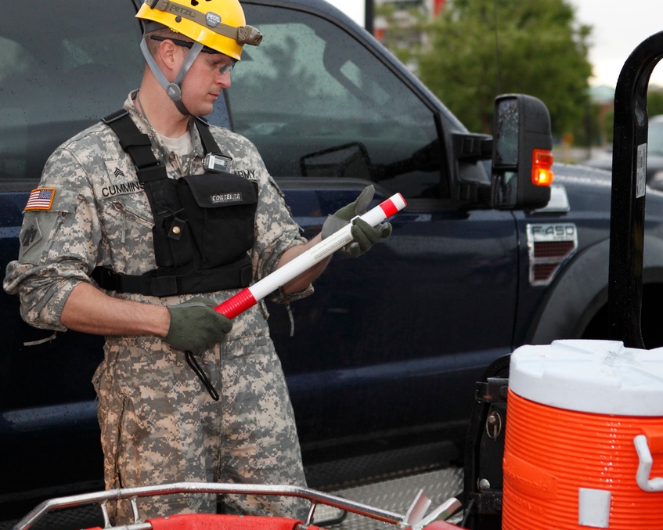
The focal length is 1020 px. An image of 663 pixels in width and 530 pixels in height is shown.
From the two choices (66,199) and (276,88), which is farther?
(276,88)

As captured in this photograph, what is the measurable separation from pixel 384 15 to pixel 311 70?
77.2ft

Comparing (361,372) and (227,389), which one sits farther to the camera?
(361,372)

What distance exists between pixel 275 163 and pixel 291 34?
47 centimetres

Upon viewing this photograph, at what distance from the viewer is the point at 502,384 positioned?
2.07m

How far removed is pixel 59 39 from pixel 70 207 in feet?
2.73

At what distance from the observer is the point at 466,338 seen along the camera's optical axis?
3879 millimetres

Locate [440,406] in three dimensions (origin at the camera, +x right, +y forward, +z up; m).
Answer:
(0.41, 3.86, -0.54)

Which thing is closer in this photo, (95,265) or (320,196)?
(95,265)

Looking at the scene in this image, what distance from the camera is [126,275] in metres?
2.62

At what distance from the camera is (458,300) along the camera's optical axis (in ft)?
12.5

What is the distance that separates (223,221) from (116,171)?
0.99 feet

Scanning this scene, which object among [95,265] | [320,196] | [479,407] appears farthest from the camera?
[320,196]

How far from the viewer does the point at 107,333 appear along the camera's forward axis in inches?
98.5

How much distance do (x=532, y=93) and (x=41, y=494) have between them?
23.6 m

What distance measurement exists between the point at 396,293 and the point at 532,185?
62 cm

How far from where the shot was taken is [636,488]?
63.8 inches

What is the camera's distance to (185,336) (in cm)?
242

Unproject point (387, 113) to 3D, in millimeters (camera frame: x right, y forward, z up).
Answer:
(205, 3736, 557)

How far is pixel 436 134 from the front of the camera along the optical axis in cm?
383

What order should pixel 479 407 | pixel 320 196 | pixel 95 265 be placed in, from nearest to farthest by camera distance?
pixel 479 407 < pixel 95 265 < pixel 320 196

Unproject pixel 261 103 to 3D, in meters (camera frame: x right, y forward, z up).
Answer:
(-0.24, 3.49, 0.56)

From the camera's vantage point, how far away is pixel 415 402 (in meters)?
3.79
